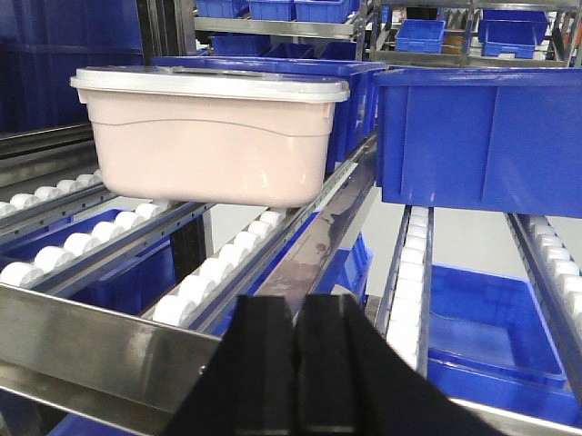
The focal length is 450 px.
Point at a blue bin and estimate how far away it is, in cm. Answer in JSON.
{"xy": [481, 137], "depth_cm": 55.1}
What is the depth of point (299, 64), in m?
0.707
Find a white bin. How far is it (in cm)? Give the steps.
Pixel: (206, 137)
Endpoints: (93, 128), (327, 143)
Apparent size = √((327 - 93)² + (143 - 128)²) = 234 px
Real size ≈ 27.0 cm
Distance = focal length · real size / apparent size = 450 · 27.0 / 234 = 51.9 cm
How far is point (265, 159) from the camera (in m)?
0.517
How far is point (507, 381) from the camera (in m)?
0.721
